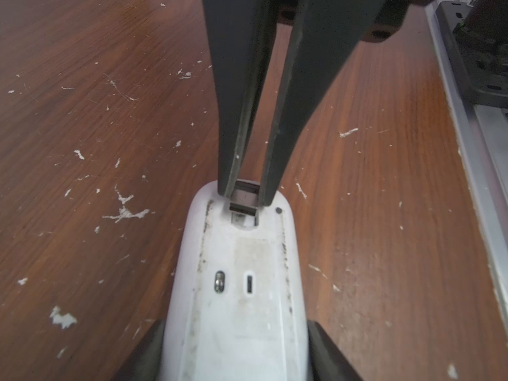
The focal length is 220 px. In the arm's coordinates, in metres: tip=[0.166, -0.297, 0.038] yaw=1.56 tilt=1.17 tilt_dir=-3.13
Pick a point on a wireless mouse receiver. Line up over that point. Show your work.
Wireless mouse receiver: pixel (242, 198)
Going straight down, the gripper lands at: (235, 323)
Offset right in the image: about 0.005 m
Offset up in the image: about 0.048 m
Image right, in the arm's axes = (cos(yaw), sin(yaw)) = (cos(1.56), sin(1.56)) = (0.011, 1.000)
Image up, in the arm's axes = (-sin(yaw), cos(yaw)) = (-1.000, 0.011)
Move = offset right * image right + offset up * image up = 0.005 * (0.011, 1.000) + 0.048 * (-1.000, 0.011) = (-0.048, 0.006) m
Goal = tip + move = (0.166, -0.297) + (-0.048, 0.006) = (0.118, -0.291) m
Length of the move = sqrt((-0.048)^2 + 0.006^2) = 0.048 m
Lined up already (within 0.02 m)? 0.048 >= 0.02, so no
